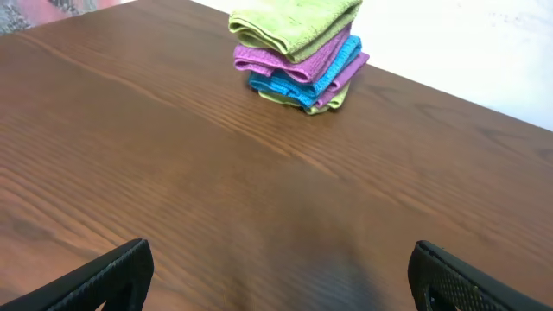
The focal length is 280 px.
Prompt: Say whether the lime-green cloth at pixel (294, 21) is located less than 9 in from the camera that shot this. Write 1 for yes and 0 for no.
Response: 0

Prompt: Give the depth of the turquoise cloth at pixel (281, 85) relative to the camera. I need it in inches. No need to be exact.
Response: It's 15 in away.

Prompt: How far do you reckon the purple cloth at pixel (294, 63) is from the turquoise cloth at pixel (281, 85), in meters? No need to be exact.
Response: I get 0.05 m.

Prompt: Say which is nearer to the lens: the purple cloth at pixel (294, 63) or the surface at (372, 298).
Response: The surface at (372, 298) is the nearer one.

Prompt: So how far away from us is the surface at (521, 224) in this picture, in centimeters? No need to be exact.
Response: The depth is 33 cm.

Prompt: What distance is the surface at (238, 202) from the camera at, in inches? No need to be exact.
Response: Roughly 11 in.

